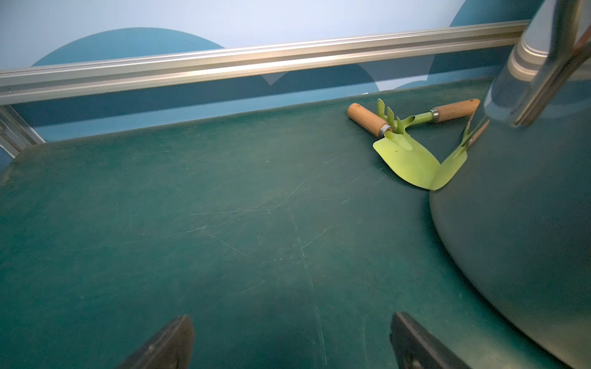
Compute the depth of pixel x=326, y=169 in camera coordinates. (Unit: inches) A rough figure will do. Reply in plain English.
Pixel x=326, y=169 appears at a camera distance of 10 in.
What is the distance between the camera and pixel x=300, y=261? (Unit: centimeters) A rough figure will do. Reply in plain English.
From the viewpoint of this photo, pixel x=300, y=261 is 19 cm away.
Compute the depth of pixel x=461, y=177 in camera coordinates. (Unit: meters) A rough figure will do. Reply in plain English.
From where the picture was taken, pixel x=461, y=177 is about 0.18 m away.
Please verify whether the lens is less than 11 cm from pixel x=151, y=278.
nope
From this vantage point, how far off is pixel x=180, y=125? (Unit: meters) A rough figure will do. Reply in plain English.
The camera sees pixel x=180, y=125 at a depth of 0.33 m.
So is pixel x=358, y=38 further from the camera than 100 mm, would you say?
yep
